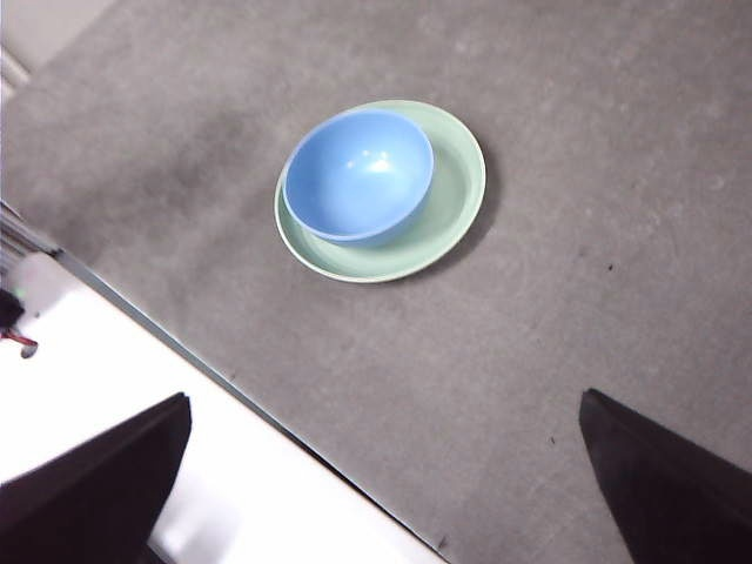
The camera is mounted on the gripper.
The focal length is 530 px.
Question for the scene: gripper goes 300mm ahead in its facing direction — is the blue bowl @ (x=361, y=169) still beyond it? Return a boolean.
true

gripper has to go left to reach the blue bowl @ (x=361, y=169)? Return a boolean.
true

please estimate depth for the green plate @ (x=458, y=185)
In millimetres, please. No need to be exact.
486mm

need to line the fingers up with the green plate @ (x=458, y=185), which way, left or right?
right

